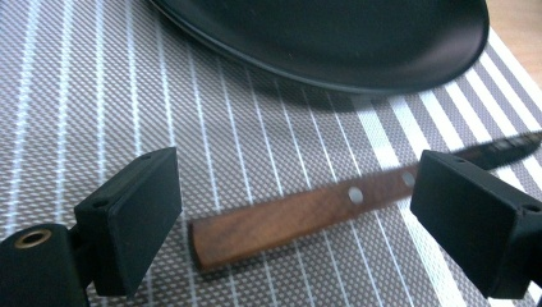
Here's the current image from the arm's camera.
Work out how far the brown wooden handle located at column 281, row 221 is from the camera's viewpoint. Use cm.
9.6 cm

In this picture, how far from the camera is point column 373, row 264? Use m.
0.108 m

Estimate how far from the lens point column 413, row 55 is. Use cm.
14.8 cm

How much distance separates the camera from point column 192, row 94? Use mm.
125 mm

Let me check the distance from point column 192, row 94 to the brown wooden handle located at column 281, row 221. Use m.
0.070 m

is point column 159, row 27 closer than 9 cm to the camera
No

